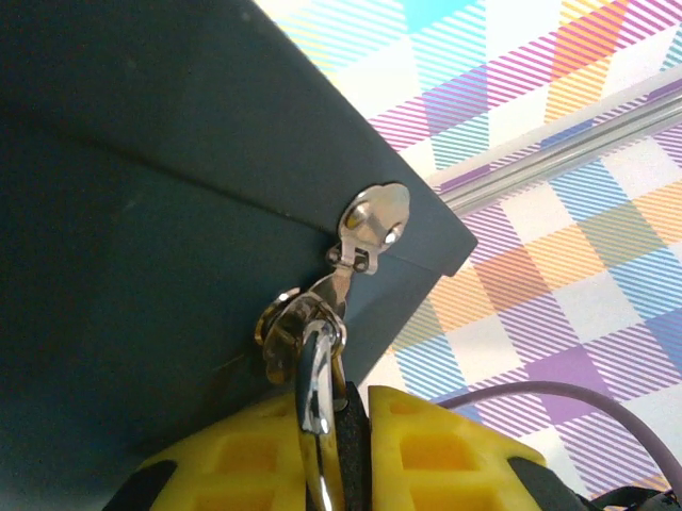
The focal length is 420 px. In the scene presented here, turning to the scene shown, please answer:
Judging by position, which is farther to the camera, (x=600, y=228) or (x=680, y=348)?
(x=600, y=228)

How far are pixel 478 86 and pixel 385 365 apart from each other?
43.7 cm

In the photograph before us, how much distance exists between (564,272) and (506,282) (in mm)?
87

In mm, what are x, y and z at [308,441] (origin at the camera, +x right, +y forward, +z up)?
(-4, 62, -28)

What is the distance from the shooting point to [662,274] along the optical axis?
0.604 metres

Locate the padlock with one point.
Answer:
(318, 367)

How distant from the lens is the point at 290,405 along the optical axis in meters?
0.083

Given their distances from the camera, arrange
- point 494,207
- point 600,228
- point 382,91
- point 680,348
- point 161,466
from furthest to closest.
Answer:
point 494,207, point 600,228, point 680,348, point 382,91, point 161,466

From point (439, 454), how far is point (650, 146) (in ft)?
2.683

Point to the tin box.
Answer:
(161, 213)

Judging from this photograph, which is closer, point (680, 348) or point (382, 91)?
point (382, 91)

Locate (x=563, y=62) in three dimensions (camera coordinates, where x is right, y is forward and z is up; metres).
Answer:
(0.304, 0.552, 0.260)

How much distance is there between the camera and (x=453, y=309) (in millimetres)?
684

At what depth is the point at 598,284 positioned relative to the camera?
627 mm

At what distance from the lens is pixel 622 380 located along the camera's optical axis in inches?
22.45

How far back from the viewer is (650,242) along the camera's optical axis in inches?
24.62

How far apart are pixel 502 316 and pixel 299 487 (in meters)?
0.657

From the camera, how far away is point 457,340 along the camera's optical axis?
2.173 ft

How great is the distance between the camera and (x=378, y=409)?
3.13 inches
